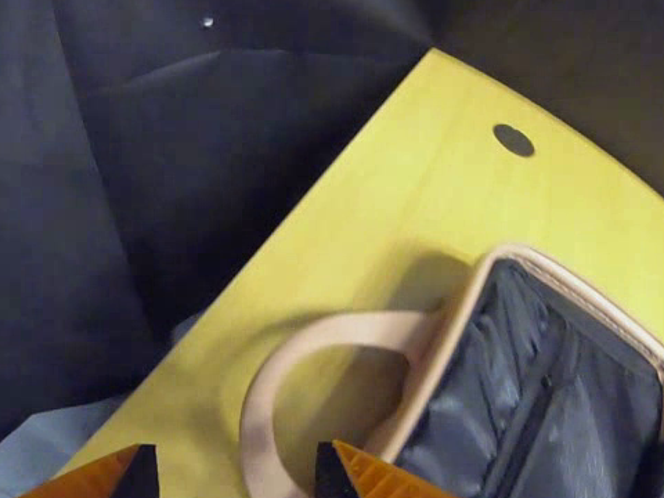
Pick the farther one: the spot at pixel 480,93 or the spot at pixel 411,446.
The spot at pixel 480,93.
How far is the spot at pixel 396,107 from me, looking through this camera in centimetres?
38.9cm.
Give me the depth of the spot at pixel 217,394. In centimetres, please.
21.6cm.
